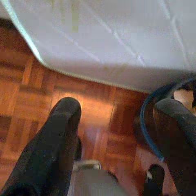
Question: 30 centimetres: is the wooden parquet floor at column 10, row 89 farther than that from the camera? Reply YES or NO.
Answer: YES

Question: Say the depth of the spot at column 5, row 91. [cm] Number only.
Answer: 62.8

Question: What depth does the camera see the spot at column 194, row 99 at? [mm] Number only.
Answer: 555

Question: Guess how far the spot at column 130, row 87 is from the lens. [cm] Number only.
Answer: 67.6

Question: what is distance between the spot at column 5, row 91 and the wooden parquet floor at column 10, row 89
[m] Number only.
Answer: 0.018

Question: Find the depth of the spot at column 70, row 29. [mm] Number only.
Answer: 335

